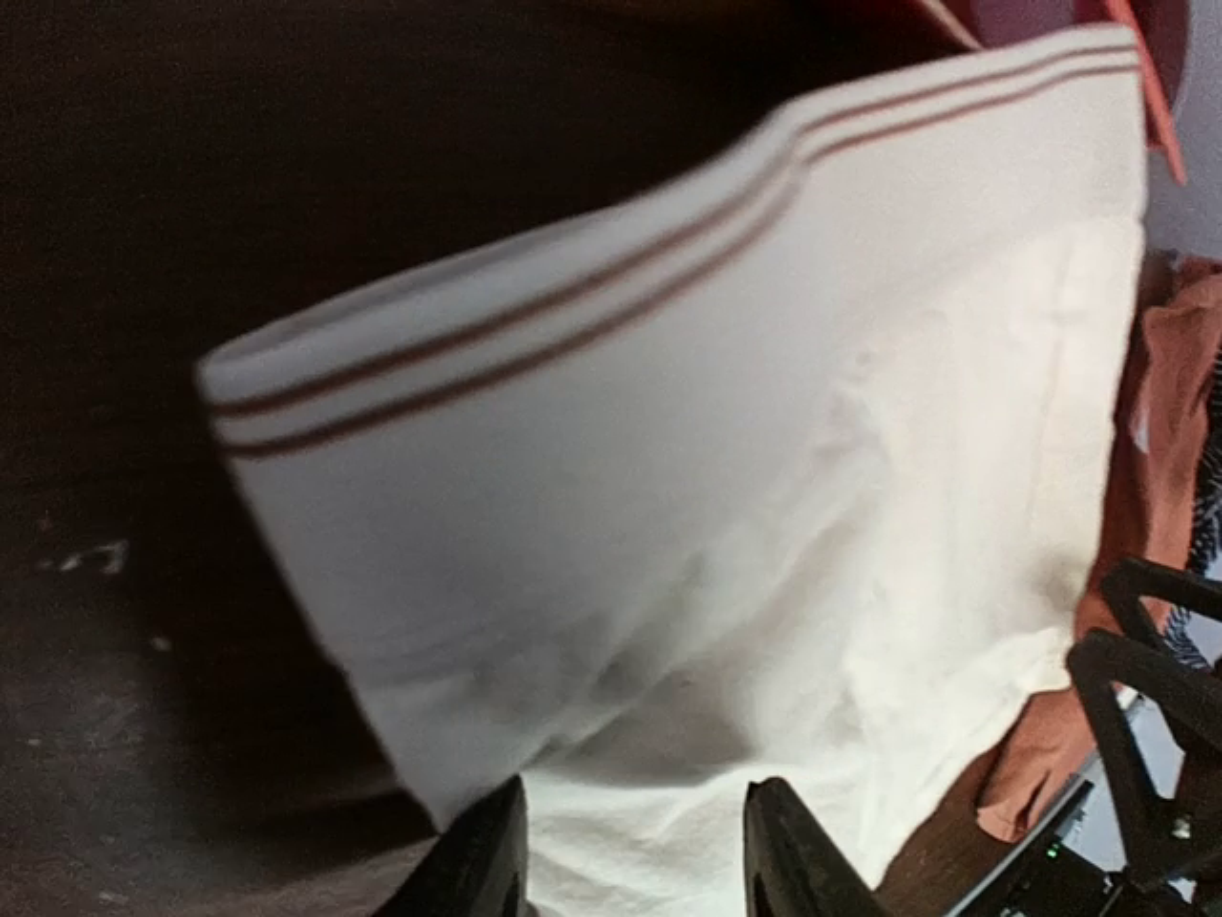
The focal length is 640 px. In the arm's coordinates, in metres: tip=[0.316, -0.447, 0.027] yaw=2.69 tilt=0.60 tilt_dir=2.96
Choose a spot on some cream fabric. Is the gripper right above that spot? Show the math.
Cream fabric: pixel (690, 491)
Where the gripper would land: (613, 781)
Gap right in the picture ≈ 0.013 m
Gap up in the picture ≈ 0.049 m
Picture right, in the arm's axes = (cos(yaw), sin(yaw)) = (cos(2.69), sin(2.69)) = (-0.900, 0.436)
Picture up, in the arm's axes = (-sin(yaw), cos(yaw)) = (-0.436, -0.900)
Move = gap right × picture right + gap up × picture up = 0.013 × (-0.900, 0.436) + 0.049 × (-0.436, -0.900) = (-0.033, -0.038) m
Target = tip + move = (0.316, -0.447) + (-0.033, -0.038) = (0.283, -0.485) m
Distance to move = √((-0.033)² + (-0.038)²) = 0.050 m
Lined up (within 0.02 m)? 0.050 ≥ 0.02, so no
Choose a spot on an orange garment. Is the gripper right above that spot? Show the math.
Orange garment: pixel (1177, 335)
Where the gripper would land: (613, 781)
Gap right in the picture ≈ 0.259 m
Gap up in the picture ≈ 0.075 m
Picture right, in the arm's axes = (cos(yaw), sin(yaw)) = (cos(2.69), sin(2.69)) = (-0.900, 0.436)
Picture up, in the arm's axes = (-sin(yaw), cos(yaw)) = (-0.436, -0.900)
Move = gap right × picture right + gap up × picture up = 0.259 × (-0.900, 0.436) + 0.075 × (-0.436, -0.900) = (-0.266, 0.045) m
Target = tip + move = (0.316, -0.447) + (-0.266, 0.045) = (0.050, -0.402) m
Distance to move = √((-0.266)² + 0.045²) = 0.270 m
Lined up (within 0.02 m)? 0.270 ≥ 0.02, so no
